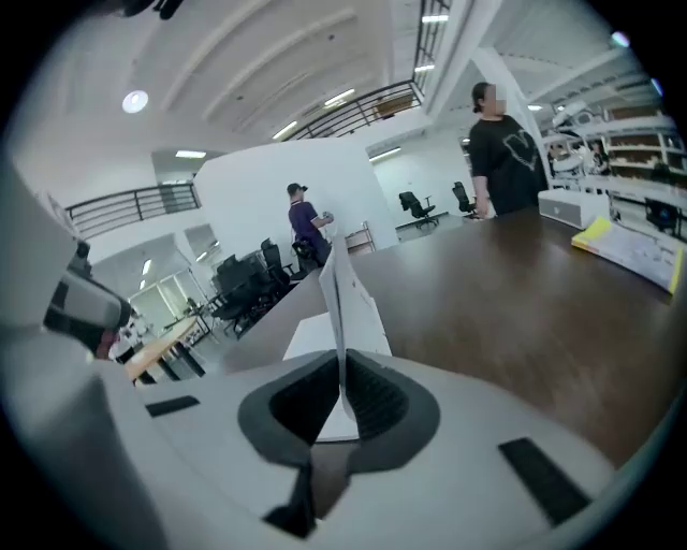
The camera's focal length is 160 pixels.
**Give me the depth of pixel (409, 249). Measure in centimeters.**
about 59cm

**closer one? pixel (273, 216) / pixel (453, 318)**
pixel (453, 318)

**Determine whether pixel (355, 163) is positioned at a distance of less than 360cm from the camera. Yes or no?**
yes

